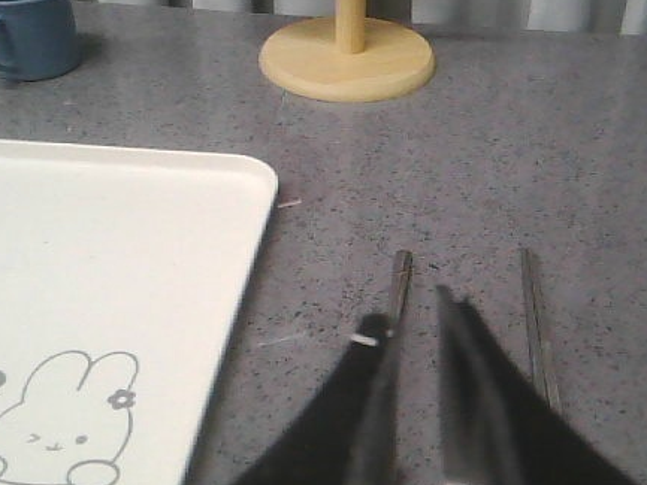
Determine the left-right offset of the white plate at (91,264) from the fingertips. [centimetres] left by 17.6
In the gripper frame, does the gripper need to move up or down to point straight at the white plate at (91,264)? down
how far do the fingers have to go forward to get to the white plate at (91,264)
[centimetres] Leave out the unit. 25.7
